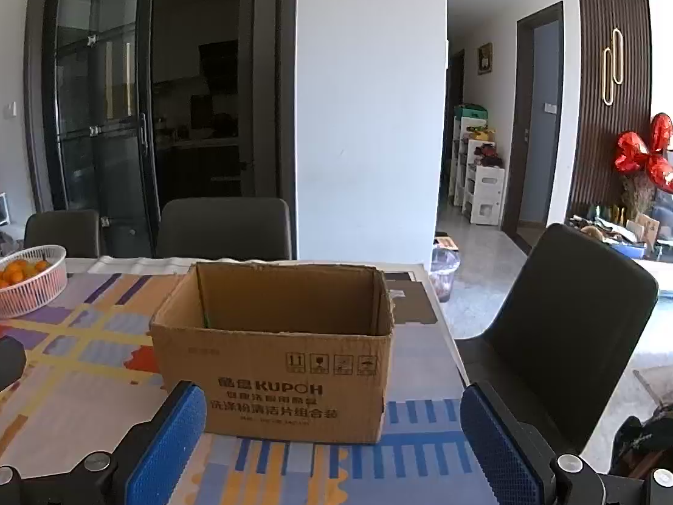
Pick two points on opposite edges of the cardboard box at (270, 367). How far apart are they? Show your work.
Physical size ≈ 20.4 cm
Edges: (269, 437), (273, 264)
Apparent size = √((273 − 269)² + (437 − 264)²) = 173 px
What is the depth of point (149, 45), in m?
1.380
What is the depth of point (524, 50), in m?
2.700
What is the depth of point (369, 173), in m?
1.498
